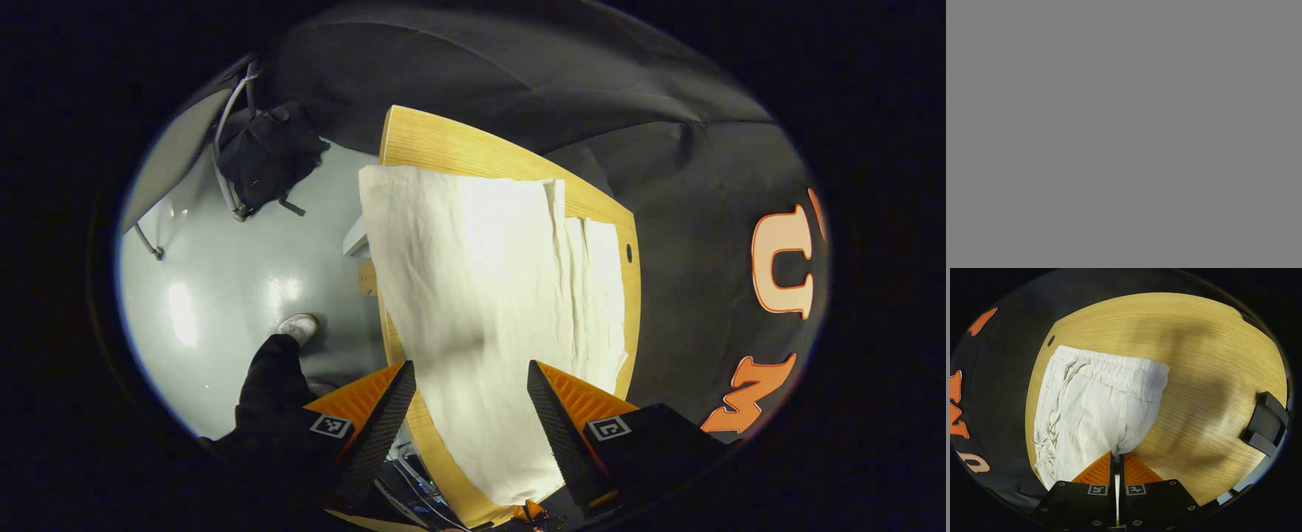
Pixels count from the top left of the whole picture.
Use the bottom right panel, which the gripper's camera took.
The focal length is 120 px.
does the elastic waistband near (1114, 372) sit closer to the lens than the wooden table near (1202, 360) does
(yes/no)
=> no
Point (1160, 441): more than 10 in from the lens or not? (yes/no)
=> no
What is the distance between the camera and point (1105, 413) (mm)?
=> Maybe 144 mm.
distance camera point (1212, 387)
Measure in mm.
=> Estimated at 91 mm.
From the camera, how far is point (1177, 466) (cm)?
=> Its depth is about 10.0 cm.
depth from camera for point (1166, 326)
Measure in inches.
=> Somewhere near 4.6 in.
